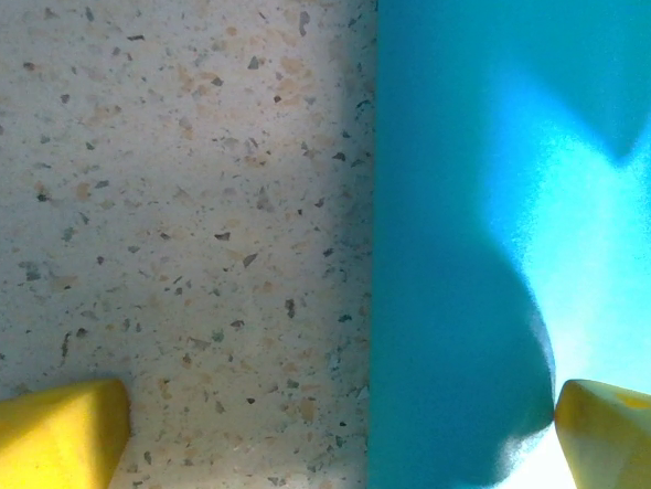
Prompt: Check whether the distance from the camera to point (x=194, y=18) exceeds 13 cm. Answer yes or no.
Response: No

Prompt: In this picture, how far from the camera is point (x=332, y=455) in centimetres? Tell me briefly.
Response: It's 10.3 cm away.

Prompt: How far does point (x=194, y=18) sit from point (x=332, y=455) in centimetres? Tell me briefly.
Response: Around 10.3 cm.

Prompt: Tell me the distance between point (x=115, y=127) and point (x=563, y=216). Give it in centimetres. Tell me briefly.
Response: About 9.8 cm apart.

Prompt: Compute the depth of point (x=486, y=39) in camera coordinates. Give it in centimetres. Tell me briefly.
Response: Looks like 8.5 cm.

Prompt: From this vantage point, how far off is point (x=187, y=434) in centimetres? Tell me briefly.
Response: That's 9.7 cm.

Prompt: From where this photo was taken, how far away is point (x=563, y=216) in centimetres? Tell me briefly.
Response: Point (x=563, y=216) sits about 9.4 cm away.

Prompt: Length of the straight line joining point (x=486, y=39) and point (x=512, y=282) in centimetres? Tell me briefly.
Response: Around 5.1 cm, point to point.

